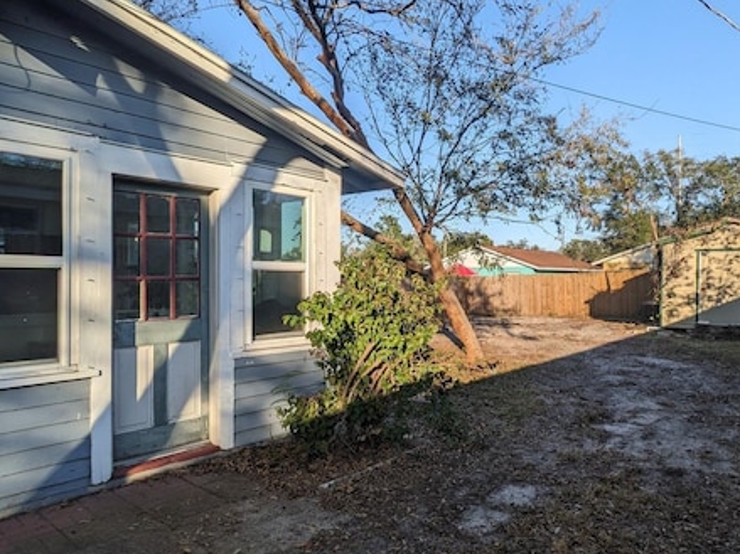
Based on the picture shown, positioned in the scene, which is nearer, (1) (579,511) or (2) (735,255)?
(1) (579,511)

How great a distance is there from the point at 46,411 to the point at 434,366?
264 cm

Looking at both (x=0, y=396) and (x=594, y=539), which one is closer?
(x=594, y=539)

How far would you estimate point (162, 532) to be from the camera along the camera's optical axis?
315cm

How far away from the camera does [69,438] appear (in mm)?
3613

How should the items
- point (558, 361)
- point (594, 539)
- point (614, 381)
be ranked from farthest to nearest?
point (558, 361) → point (614, 381) → point (594, 539)

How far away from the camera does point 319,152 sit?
4.97 m

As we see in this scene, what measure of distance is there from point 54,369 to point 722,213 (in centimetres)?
2321

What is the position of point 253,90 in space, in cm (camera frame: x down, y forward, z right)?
(-144, 423, -87)

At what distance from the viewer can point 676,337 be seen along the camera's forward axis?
1259 cm

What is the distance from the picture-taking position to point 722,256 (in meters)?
12.8

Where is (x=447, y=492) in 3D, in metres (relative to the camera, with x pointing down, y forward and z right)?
(1.51, 3.65, 0.55)

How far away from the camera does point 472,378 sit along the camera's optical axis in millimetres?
8088

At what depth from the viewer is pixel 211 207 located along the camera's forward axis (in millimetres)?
4450

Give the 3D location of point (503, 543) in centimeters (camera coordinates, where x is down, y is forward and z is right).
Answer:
(149, 287, 75)

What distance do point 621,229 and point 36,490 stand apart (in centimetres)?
3304

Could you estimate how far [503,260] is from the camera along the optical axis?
439 inches

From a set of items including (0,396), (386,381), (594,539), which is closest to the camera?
(594,539)

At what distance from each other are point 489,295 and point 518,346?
427 inches

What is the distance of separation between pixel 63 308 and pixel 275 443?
1966mm

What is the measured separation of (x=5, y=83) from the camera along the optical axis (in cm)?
342

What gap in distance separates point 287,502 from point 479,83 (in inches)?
293

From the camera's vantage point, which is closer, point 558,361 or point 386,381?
point 386,381
